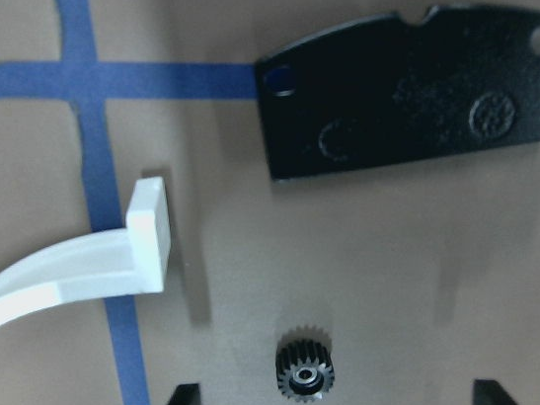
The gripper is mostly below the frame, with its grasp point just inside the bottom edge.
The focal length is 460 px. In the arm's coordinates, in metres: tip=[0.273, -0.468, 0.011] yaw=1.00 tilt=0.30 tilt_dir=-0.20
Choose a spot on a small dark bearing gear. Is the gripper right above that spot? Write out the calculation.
Small dark bearing gear: at (306, 375)
Spot straight below the gripper: (329, 374)
Error right in the image ≈ -0.008 m
Error up in the image ≈ -0.002 m
Image right, in the arm's axes = (cos(yaw), sin(yaw)) = (cos(1.00), sin(1.00)) = (0.540, 0.841)
Image up, in the arm's axes = (-sin(yaw), cos(yaw)) = (-0.841, 0.540)
Move = error right · image right + error up · image up = -0.008 · (0.540, 0.841) + (-0.002) · (-0.841, 0.540) = (-0.003, -0.008) m
New position = tip + move = (0.273, -0.468) + (-0.003, -0.008) = (0.270, -0.476) m
Length of the move = √((-0.003)² + (-0.008)²) = 0.009 m
Lined up (within 0.02 m)? 0.009 < 0.02, so yes
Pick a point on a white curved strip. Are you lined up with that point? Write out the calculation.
White curved strip: at (119, 262)
Spot straight below the gripper: (329, 374)
Error right in the image ≈ -0.063 m
Error up in the image ≈ 0.057 m
Image right, in the arm's axes = (cos(yaw), sin(yaw)) = (cos(1.00), sin(1.00)) = (0.540, 0.841)
Image up, in the arm's axes = (-sin(yaw), cos(yaw)) = (-0.841, 0.540)
Move = error right · image right + error up · image up = -0.063 · (0.540, 0.841) + 0.057 · (-0.841, 0.540) = (-0.082, -0.022) m
New position = tip + move = (0.273, -0.468) + (-0.082, -0.022) = (0.191, -0.490) m
Length of the move = √((-0.082)² + (-0.022)²) = 0.085 m
Lined up (within 0.02 m)? 0.085 ≥ 0.02, so no
